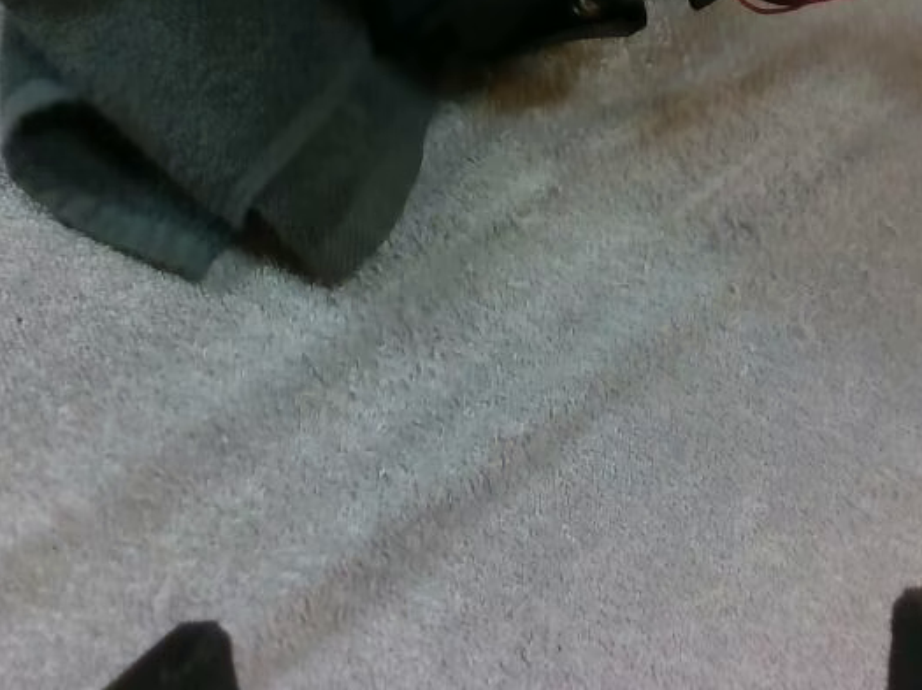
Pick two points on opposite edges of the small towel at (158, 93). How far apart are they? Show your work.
Real span ~ 14.0 cm
Opposite edges: (0, 93), (432, 93)
Span in pixels = 432 - 0 = 432 px
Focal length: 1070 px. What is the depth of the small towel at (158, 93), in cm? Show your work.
Depth = focal length * real span / span in pixels = 1070 * 14.0 / 432 = 34.7 cm
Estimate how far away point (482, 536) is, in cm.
32.0
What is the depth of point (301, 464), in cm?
31.6
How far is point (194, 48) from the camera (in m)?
0.34
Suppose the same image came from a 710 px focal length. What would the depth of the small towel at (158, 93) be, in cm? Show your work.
Depth = focal length * real span / span in pixels = 710 * 14.0 / 432 = 23.0 cm
